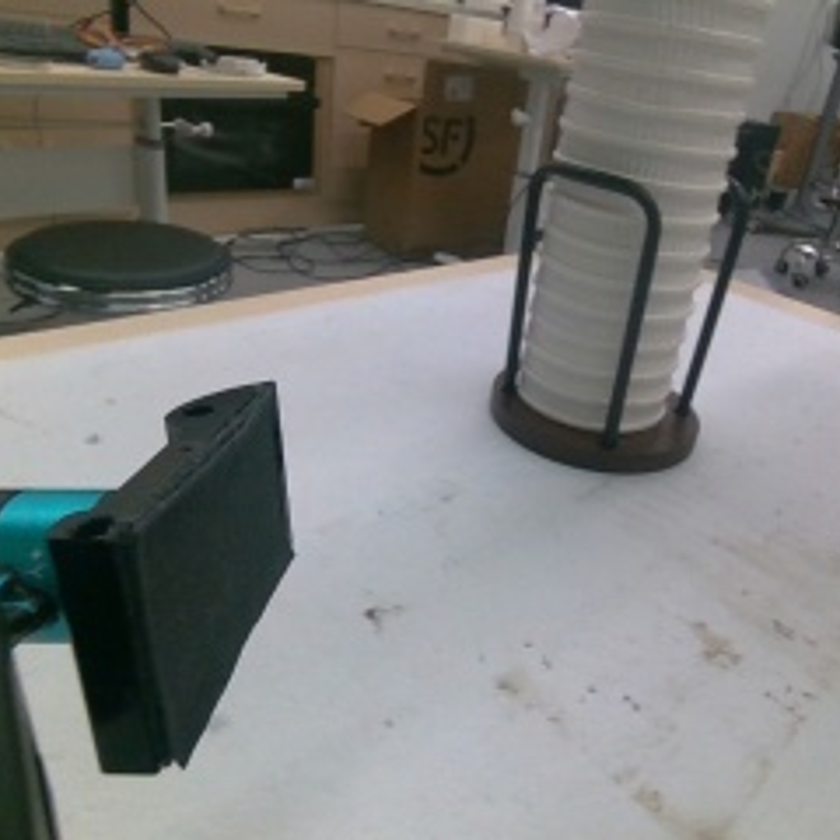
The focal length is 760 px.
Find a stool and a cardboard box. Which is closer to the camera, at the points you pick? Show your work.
Stool: at (113, 267), depth ≈ 109.0 cm
Cardboard box: at (446, 138), depth ≈ 255.4 cm
Compare the depths: 109.0 < 255.4
Closer: stool
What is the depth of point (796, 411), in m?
0.45
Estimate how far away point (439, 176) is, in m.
2.60
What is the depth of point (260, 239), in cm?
266.2
